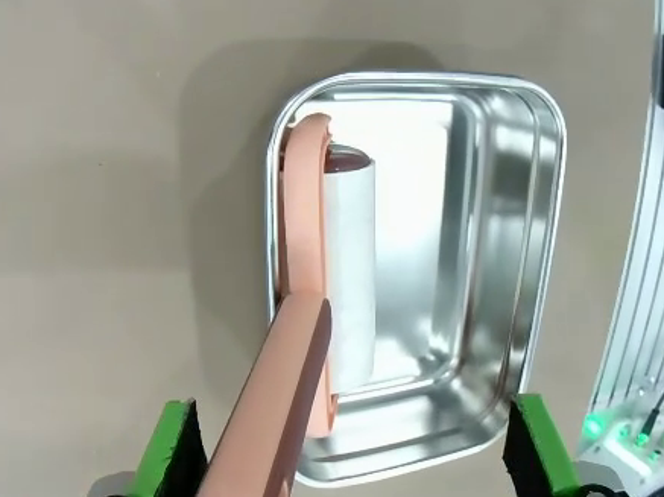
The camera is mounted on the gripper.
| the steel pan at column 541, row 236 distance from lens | 0.237 m. |
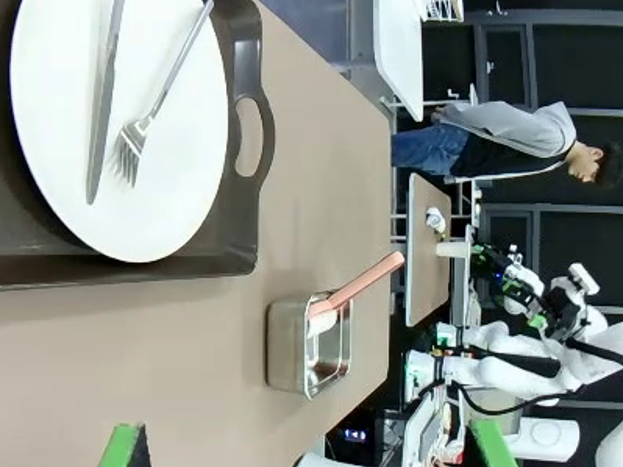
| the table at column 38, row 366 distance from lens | 0.334 m. |
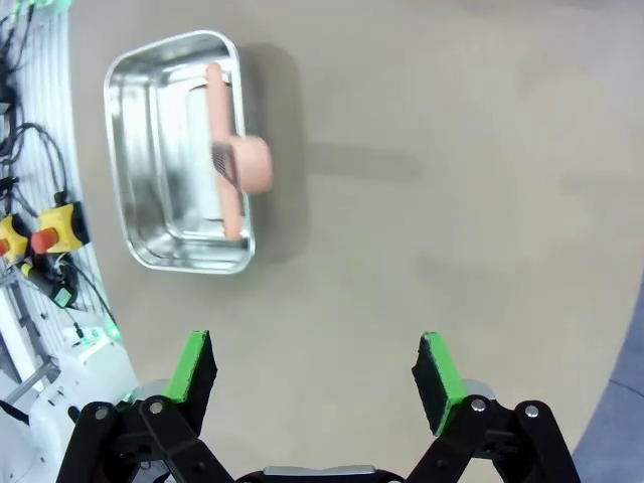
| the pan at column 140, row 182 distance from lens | 0.299 m. |
